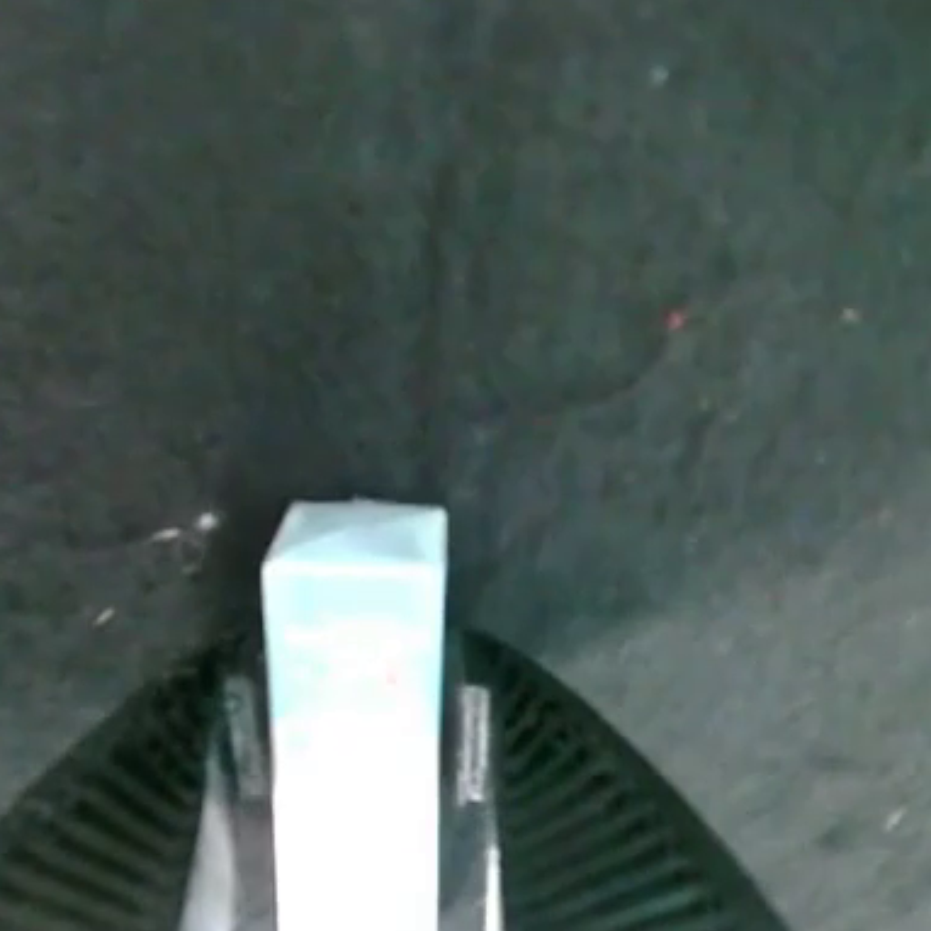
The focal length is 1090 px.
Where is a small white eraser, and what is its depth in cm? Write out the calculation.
Position in the image: (356, 570)
Endpoints: (273, 780), (438, 780)
Size in the image = 438 − 273 = 165 px
True size ≈ 1.7 cm
Depth = focal length × true size / size in the image = 1090 × 1.7 / 165 = 11.2 cm
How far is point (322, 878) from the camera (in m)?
0.12
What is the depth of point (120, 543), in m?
0.12
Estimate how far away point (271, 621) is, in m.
0.10
